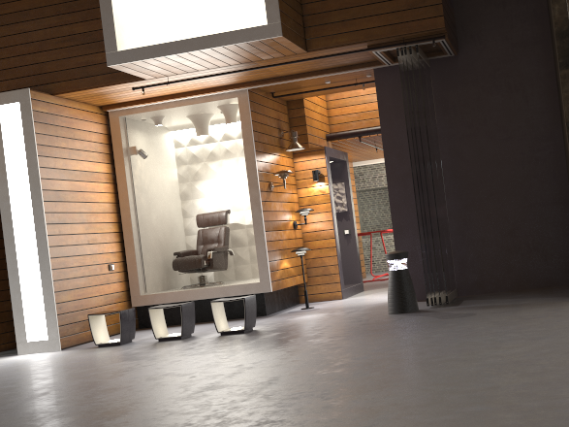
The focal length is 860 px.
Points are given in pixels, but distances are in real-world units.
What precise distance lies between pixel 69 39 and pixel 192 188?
3.43 metres

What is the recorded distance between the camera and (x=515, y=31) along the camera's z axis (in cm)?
1052

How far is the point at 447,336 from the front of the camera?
22.9ft

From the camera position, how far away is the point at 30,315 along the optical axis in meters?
10.4

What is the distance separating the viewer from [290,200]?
12639 mm

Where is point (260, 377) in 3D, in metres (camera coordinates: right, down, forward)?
(-0.17, 1.16, 6.08)

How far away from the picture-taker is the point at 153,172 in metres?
12.8

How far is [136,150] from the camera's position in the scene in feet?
39.6

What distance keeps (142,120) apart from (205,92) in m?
1.46

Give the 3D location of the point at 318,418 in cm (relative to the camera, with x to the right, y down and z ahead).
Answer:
(17, 106, 440)

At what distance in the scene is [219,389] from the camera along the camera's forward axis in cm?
580

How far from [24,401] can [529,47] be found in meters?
7.21

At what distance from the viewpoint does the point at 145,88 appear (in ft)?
36.2

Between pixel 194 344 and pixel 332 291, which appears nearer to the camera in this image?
pixel 194 344

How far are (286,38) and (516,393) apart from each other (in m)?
5.66

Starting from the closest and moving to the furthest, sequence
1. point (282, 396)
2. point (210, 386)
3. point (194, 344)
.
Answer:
point (282, 396)
point (210, 386)
point (194, 344)

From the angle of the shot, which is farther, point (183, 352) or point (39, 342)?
point (39, 342)

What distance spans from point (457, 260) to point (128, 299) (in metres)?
4.51

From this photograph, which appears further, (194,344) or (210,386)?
(194,344)

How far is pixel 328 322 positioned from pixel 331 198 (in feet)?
12.1

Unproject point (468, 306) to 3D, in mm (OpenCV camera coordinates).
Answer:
(2029, 1022, 9313)

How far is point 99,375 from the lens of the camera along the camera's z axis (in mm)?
7476

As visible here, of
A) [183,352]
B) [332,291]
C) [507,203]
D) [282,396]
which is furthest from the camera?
[332,291]
